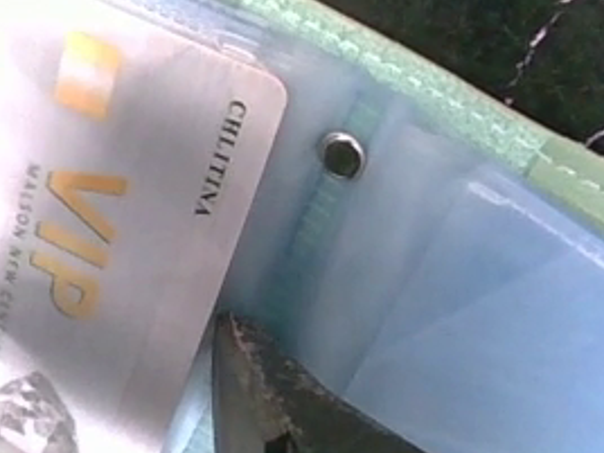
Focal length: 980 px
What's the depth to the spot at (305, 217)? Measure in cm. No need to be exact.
Approximately 14 centimeters

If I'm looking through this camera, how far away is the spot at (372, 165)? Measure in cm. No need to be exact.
Approximately 13 centimeters

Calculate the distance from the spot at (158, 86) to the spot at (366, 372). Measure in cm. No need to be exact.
Approximately 5 centimeters

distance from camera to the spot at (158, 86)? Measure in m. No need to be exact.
Approximately 0.13 meters

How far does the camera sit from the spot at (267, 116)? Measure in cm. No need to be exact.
Approximately 13 centimeters

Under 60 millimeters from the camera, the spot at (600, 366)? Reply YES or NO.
NO

